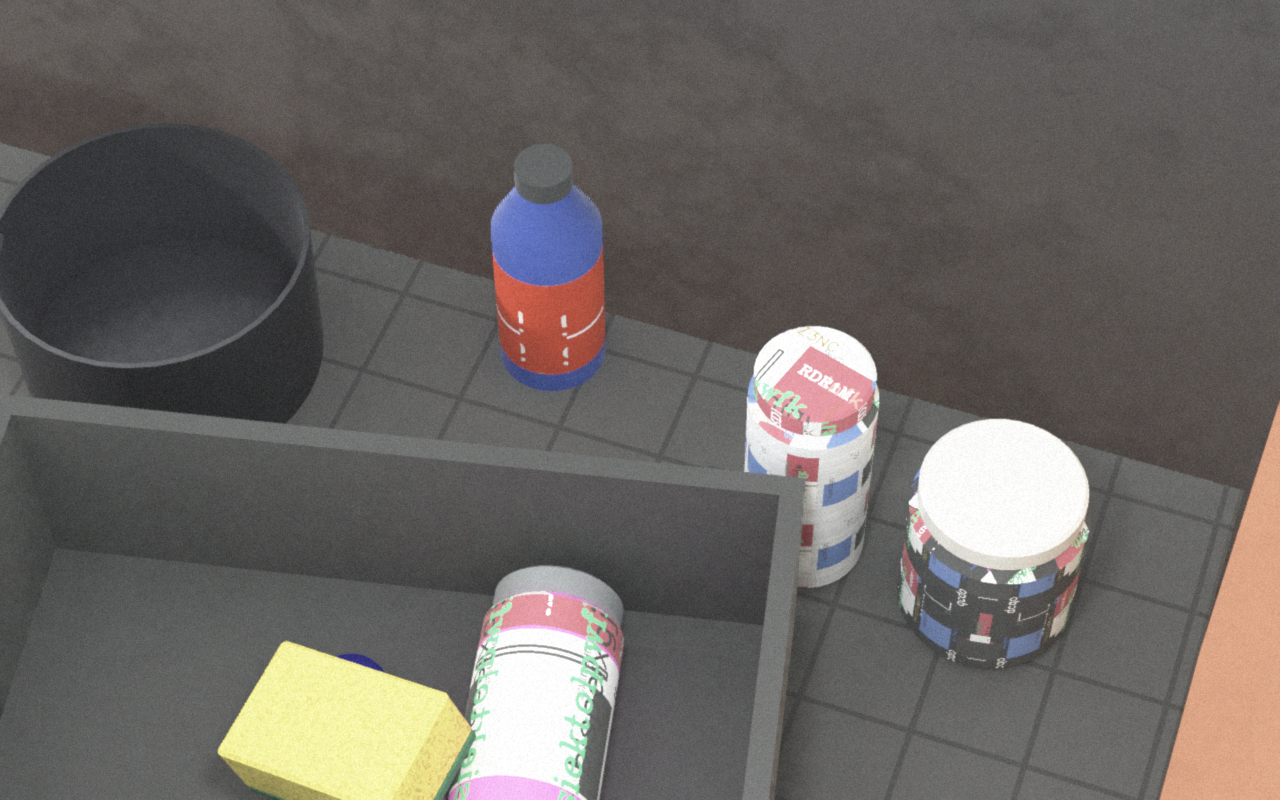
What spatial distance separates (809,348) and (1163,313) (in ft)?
1.309

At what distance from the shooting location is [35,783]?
1262 mm

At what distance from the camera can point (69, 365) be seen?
4.300ft

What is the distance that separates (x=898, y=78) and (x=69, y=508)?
0.532m

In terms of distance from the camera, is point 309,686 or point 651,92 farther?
point 651,92

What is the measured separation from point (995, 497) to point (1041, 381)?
0.424m

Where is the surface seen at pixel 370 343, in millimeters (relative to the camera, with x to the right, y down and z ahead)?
(-150, -32, 1432)

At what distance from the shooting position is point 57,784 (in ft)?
4.139

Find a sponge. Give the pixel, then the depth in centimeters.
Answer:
[344, 733], 118.1 centimeters

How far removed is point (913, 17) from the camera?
1.444m

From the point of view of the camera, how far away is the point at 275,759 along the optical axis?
118.4 cm

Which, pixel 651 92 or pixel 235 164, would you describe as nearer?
pixel 235 164

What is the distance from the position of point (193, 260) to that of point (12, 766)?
33.1 centimetres

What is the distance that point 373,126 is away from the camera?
66.54 inches

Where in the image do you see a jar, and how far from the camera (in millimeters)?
(543, 688), 1212 millimeters

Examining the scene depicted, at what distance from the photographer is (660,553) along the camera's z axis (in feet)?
4.181

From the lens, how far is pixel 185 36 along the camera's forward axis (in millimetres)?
1687

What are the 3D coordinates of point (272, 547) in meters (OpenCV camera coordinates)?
(-0.189, 0.076, 1.318)

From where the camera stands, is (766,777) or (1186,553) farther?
(1186,553)
